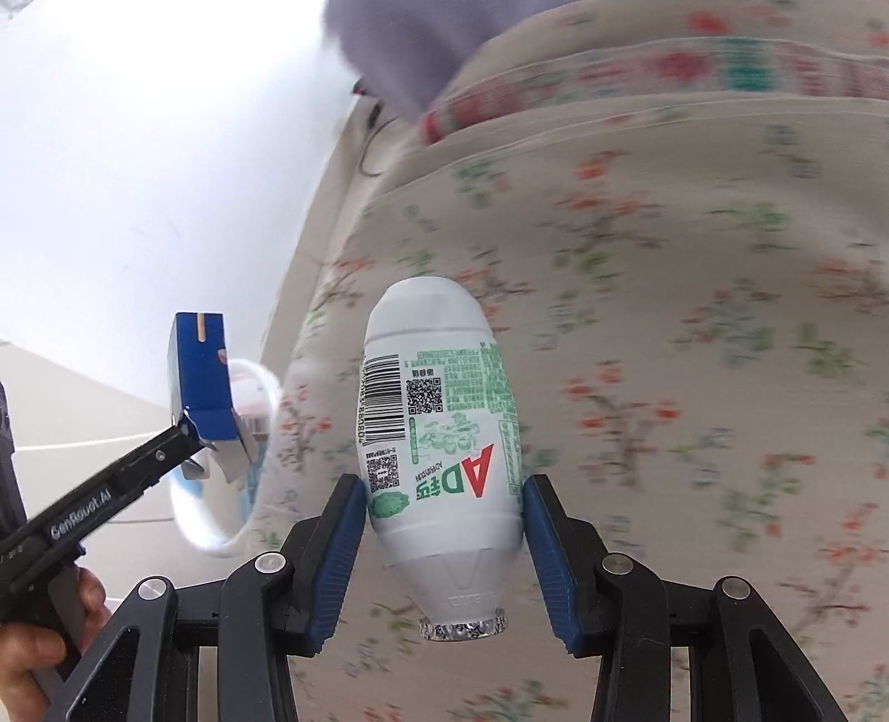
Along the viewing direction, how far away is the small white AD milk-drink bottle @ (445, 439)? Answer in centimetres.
10.3 centimetres or so.
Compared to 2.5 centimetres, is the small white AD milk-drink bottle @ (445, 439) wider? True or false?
true
